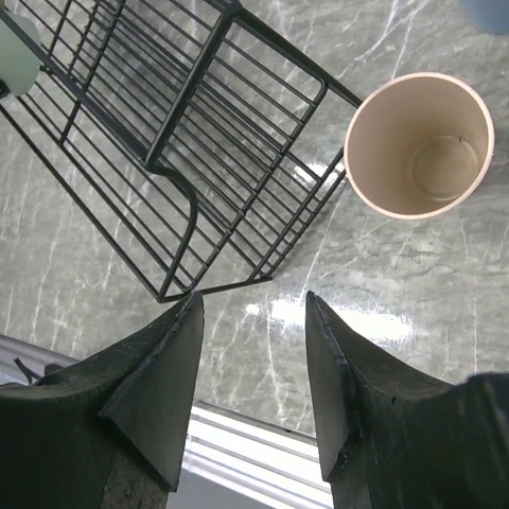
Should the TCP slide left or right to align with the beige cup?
Right, that's it.
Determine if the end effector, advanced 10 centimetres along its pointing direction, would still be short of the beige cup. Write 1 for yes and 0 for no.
1
